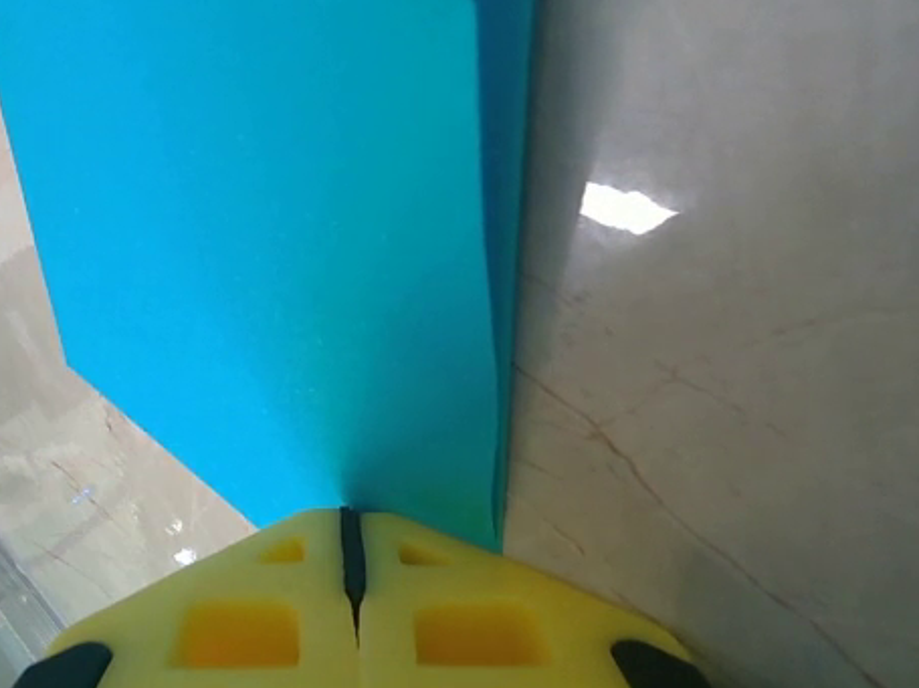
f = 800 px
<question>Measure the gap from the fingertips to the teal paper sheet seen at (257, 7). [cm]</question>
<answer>6 centimetres.</answer>
